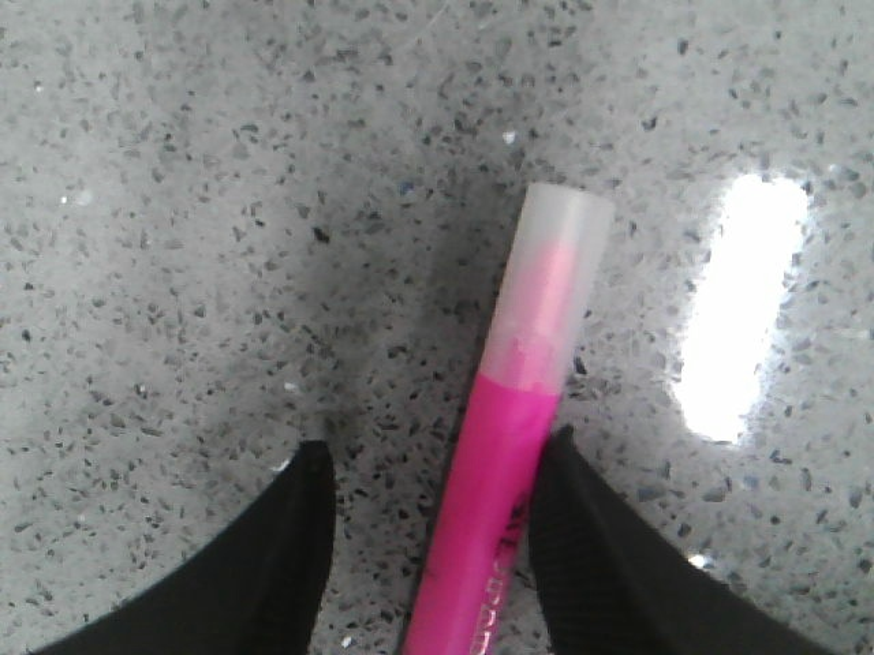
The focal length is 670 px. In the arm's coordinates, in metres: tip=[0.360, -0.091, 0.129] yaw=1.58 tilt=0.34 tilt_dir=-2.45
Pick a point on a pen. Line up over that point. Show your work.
Pen: at (563, 228)
Where the gripper would land: (441, 480)
Error right in the picture ≈ 0.019 m
Error up in the picture ≈ 0.046 m
Picture right, in the arm's axes = (cos(yaw), sin(yaw)) = (cos(1.58), sin(1.58)) = (-0.009, 1.000)
Picture up, in the arm's axes = (-sin(yaw), cos(yaw)) = (-1.000, -0.009)
Move = error right × picture right + error up × picture up = 0.019 × (-0.009, 1.000) + 0.046 × (-1.000, -0.009) = (-0.046, 0.019) m
New position = tip + move = (0.360, -0.091) + (-0.046, 0.019) = (0.314, -0.072) m
Length of the move = √((-0.046)² + 0.019²) = 0.050 m
Already lined up (within 0.02 m)? 0.050 ≥ 0.02, so no
